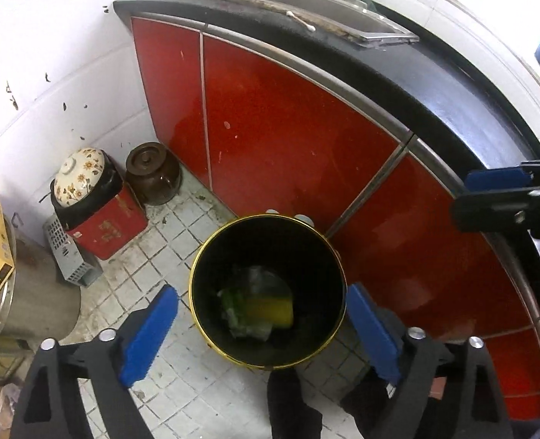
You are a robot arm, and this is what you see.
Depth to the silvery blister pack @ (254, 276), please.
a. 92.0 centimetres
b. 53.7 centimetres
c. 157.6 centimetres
b
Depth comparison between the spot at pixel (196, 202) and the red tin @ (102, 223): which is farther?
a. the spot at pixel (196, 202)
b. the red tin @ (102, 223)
a
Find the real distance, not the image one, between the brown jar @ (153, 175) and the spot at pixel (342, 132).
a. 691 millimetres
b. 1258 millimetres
a
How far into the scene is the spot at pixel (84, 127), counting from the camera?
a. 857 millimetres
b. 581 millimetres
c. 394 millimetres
b
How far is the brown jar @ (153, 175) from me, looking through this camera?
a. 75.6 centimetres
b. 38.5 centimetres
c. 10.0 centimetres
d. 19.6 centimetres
a
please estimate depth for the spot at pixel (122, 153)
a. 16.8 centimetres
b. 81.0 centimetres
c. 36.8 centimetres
b
